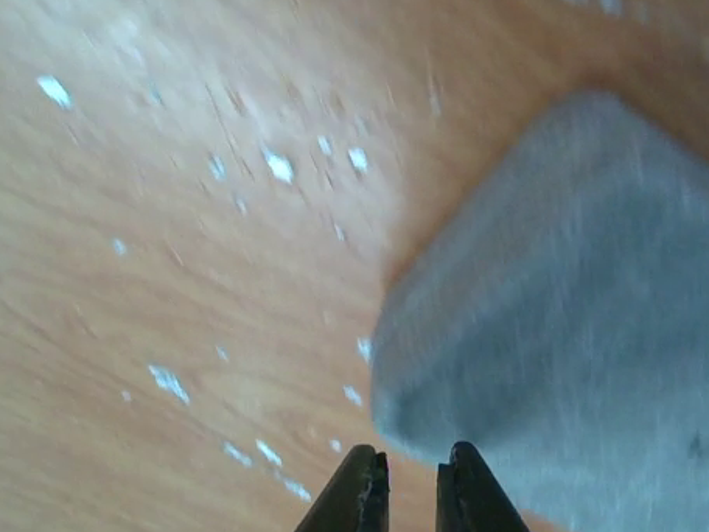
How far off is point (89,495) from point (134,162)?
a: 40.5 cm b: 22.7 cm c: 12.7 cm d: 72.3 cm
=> c
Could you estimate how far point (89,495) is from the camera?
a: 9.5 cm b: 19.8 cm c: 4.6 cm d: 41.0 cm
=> b
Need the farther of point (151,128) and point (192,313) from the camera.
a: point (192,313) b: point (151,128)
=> a
